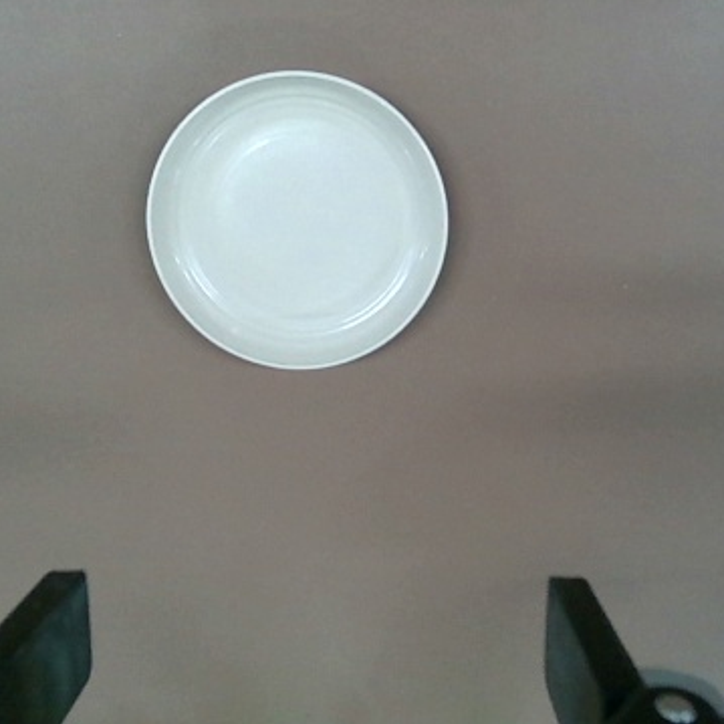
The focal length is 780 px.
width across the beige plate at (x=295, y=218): 20.1 centimetres
